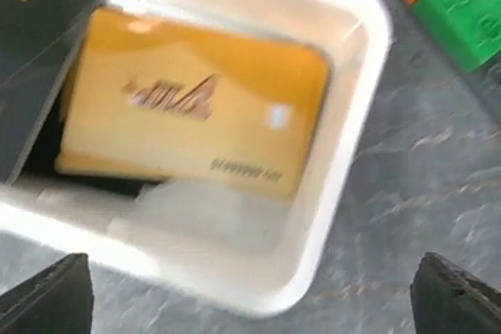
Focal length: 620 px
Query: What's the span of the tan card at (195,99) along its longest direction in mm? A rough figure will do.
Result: 89 mm.
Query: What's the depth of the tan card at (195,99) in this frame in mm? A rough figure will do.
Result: 224 mm.
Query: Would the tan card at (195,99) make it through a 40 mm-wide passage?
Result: No.
